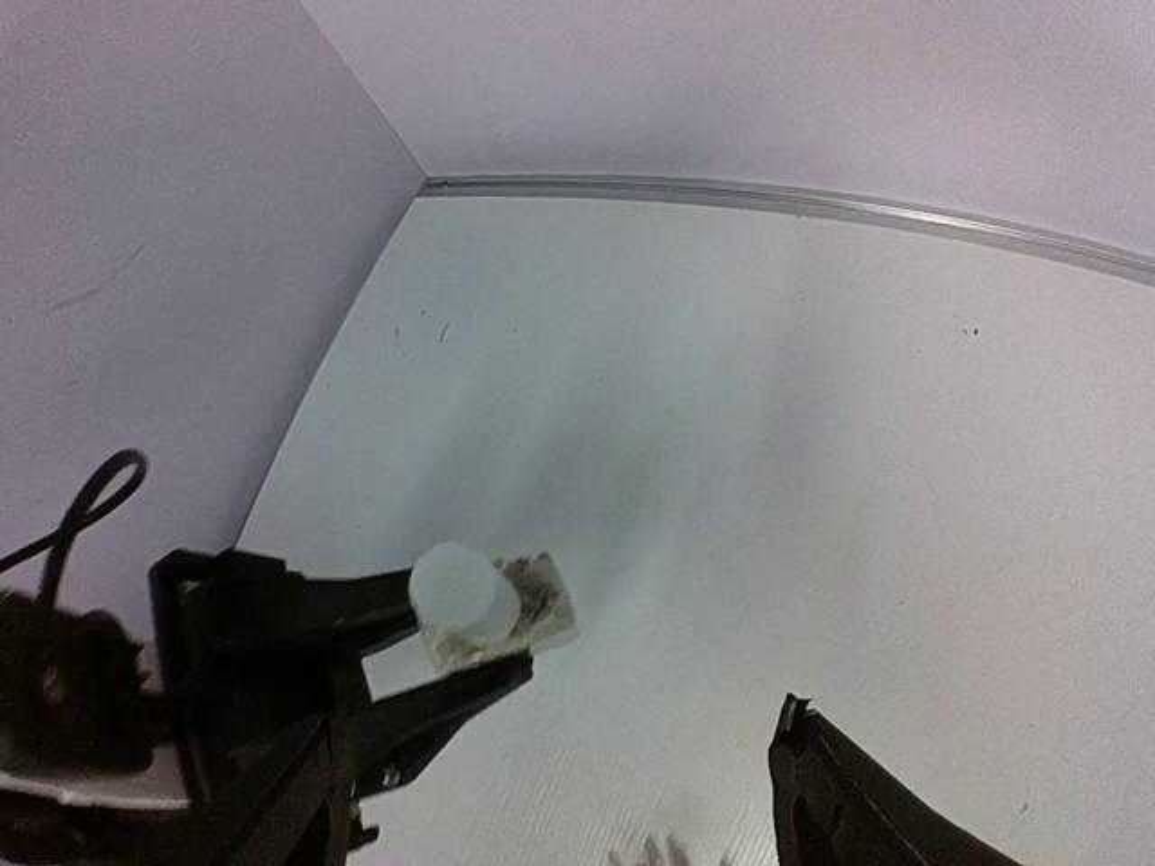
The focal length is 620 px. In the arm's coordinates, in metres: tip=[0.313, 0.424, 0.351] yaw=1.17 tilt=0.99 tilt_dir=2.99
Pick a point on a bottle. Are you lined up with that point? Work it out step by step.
Bottle: at (484, 610)
Going straight down, the gripper lands at: (746, 726)
Gap right in the image ≈ -0.033 m
Gap up in the image ≈ 0.031 m
Image right, in the arm's axes = (cos(yaw), sin(yaw)) = (cos(1.17), sin(1.17)) = (0.390, 0.921)
Image up, in the arm's axes = (-sin(yaw), cos(yaw)) = (-0.921, 0.390)
Move = gap right × image right + gap up × image up = -0.033 × (0.390, 0.921) + 0.031 × (-0.921, 0.390) = (-0.041, -0.018) m
Goal = tip + move = (0.313, 0.424) + (-0.041, -0.018) = (0.272, 0.406) m
Distance to move = √((-0.041)² + (-0.018)²) = 0.045 m
Lined up (within 0.02 m)? 0.045 ≥ 0.02, so no
